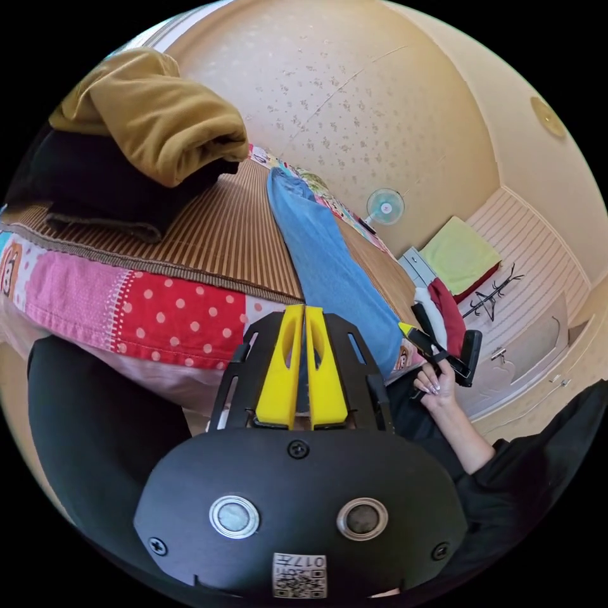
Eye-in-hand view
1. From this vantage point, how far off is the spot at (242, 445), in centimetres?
4.5 cm
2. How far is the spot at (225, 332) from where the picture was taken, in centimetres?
16.5 cm
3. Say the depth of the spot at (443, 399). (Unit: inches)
11.2 in
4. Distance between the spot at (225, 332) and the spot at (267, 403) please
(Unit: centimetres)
11.9 cm
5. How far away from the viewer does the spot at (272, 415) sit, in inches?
2.4 in
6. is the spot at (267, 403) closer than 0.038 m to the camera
nope
